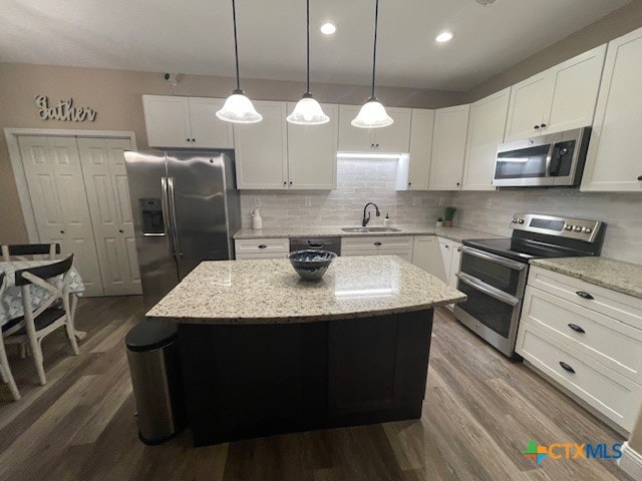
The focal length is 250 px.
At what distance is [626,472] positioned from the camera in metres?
1.30

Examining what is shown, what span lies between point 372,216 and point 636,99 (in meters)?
2.42

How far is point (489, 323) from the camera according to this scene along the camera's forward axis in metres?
2.33

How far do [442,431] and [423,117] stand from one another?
319 cm

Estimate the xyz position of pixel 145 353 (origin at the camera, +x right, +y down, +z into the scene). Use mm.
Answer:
(-929, 599, 1345)

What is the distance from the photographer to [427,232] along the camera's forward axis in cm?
311

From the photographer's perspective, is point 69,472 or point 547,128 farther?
point 547,128

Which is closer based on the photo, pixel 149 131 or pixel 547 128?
pixel 547 128

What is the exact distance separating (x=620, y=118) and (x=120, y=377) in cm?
395

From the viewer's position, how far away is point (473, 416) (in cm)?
162

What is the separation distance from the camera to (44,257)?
3.14 m

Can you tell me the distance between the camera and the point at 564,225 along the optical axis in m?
2.13

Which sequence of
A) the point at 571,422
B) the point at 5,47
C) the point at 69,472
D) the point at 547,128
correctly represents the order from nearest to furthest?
the point at 69,472
the point at 571,422
the point at 547,128
the point at 5,47

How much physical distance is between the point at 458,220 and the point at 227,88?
3.47 m

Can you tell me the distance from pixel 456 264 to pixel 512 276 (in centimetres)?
70

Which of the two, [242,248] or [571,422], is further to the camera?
[242,248]

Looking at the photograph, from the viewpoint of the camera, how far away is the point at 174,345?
141 cm

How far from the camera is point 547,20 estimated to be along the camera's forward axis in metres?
2.00

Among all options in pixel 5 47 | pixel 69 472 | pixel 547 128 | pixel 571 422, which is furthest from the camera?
pixel 5 47

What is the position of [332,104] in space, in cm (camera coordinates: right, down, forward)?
(14, -160, 299)

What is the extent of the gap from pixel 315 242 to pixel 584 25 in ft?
9.70

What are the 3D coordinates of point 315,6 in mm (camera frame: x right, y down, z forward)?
(-40, -1713, 1853)

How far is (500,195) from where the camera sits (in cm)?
289
